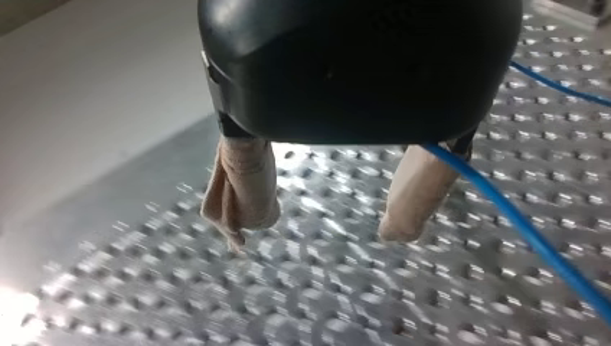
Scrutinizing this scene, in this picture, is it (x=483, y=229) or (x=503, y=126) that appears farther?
(x=503, y=126)

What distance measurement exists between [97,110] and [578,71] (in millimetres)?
325

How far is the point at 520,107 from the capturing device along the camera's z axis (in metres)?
0.26

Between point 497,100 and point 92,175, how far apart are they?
256mm

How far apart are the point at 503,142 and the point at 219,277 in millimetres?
169

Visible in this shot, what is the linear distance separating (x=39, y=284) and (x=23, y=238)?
3.9cm

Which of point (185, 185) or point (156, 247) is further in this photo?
point (185, 185)

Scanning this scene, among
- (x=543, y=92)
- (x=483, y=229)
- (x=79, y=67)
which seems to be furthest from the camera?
(x=79, y=67)

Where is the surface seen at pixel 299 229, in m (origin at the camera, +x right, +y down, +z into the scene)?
(-0.006, 0.023, 0.229)

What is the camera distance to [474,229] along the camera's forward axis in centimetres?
21.1

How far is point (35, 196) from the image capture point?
0.28 metres

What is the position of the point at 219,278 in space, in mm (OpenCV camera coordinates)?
(-45, 46, 218)

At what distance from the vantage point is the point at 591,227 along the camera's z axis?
8.00 inches

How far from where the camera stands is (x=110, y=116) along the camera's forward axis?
1.044 ft

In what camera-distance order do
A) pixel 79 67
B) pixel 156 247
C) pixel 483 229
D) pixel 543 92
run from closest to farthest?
pixel 483 229 → pixel 156 247 → pixel 543 92 → pixel 79 67

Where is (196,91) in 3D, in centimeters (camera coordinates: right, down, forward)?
(-8.3, -6.9, 31.9)

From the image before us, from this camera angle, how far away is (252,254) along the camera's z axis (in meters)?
0.22

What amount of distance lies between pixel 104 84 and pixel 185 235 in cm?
17.8

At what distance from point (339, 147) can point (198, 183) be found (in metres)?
0.09

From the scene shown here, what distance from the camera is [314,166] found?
0.25 m

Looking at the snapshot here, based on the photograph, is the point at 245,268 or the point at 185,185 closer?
the point at 245,268

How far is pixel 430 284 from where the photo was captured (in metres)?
0.20

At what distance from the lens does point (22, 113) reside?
13.37 inches
